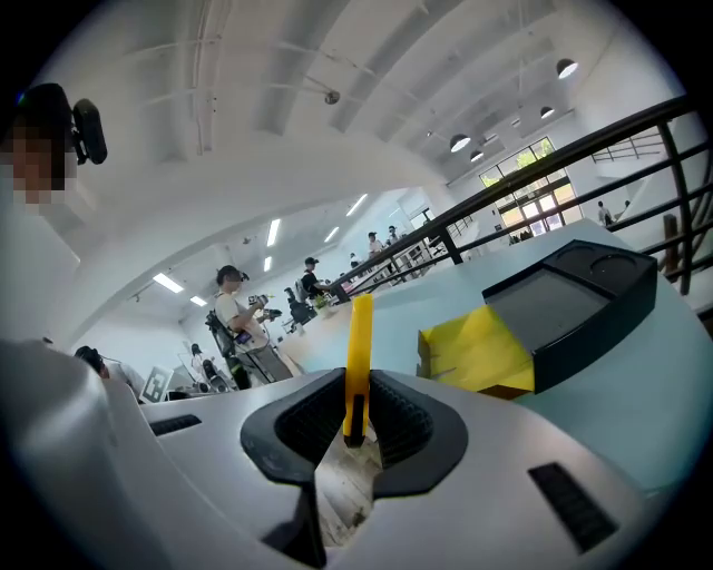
Looking at point column 321, row 172 and point column 393, row 362, the one further back is point column 321, row 172.
The scene depth at point column 269, row 352 is 1095 millimeters.
The range from the camera to point column 397, row 291 is 1057 millimeters.
Seen from the camera, point column 333, row 141 lies at a depth of 2635 millimeters.
Measured point to point, point column 393, row 362 and point column 397, row 291 are 683 millimeters apart.
Between point column 432, row 365 and point column 492, row 393, the greater distance from the camera belongs to point column 432, row 365.
